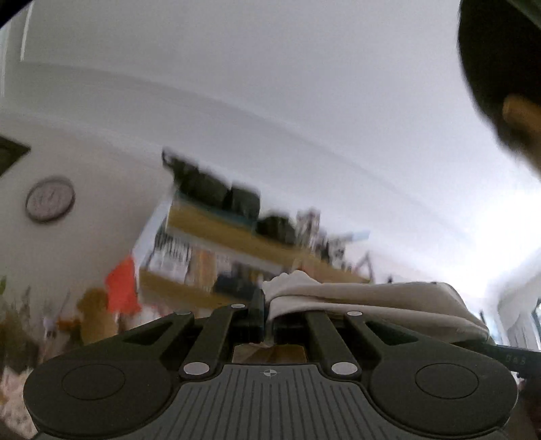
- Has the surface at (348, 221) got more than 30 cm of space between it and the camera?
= yes
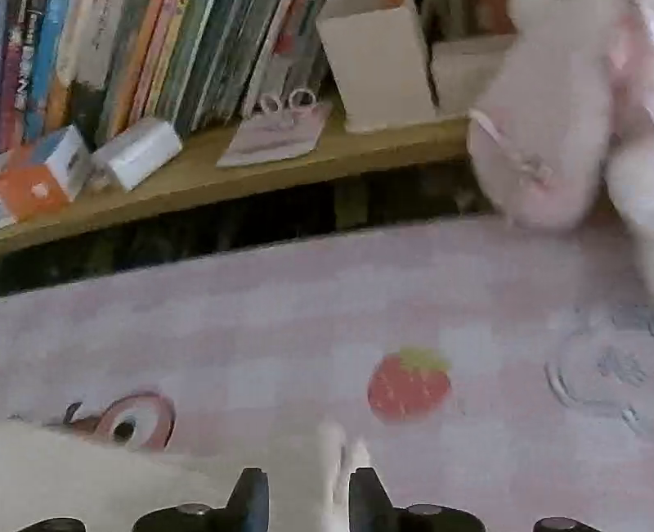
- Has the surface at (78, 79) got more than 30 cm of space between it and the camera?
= yes
